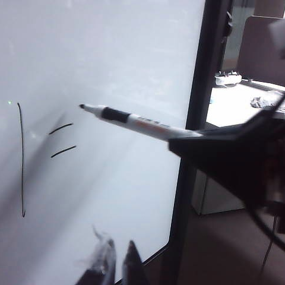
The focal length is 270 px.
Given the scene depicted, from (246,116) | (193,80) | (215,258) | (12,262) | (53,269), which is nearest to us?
(12,262)

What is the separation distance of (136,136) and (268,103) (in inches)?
39.65

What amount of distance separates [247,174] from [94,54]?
19.4 cm

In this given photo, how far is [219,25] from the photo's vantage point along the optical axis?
389mm

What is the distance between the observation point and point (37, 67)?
24.9 centimetres

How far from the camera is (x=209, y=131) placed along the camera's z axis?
22.8 cm

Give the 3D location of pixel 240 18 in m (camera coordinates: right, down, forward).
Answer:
(0.537, -0.680, 1.477)

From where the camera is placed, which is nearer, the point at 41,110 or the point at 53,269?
the point at 41,110

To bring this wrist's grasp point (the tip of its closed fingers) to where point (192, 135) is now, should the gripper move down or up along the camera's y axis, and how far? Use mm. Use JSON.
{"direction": "up", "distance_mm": 44}

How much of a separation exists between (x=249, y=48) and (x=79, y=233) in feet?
4.762

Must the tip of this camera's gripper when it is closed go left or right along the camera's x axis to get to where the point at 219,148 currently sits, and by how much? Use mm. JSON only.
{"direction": "right", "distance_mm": 67}

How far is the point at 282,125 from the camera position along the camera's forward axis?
0.187 metres

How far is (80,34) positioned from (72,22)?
0.043 ft

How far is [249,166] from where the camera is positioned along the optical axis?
0.619ft

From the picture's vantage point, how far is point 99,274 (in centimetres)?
7.9

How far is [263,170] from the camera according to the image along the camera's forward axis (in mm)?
179

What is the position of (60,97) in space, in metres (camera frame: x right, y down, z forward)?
(-0.083, -0.046, 0.275)

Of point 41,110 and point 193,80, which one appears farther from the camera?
point 193,80

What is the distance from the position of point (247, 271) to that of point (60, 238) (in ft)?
4.059

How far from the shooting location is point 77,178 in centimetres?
33.1

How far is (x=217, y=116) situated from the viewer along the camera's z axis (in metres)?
1.071

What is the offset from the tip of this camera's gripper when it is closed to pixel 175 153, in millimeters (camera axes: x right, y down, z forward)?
(37, -29, 137)

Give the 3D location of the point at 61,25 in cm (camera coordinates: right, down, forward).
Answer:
(-7.4, -10.7, 25.1)

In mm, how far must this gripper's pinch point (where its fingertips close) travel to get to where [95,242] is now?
330

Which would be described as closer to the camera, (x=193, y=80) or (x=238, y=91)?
(x=193, y=80)

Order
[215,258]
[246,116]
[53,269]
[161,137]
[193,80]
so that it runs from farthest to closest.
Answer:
[215,258]
[246,116]
[193,80]
[53,269]
[161,137]

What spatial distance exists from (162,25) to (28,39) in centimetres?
17.0
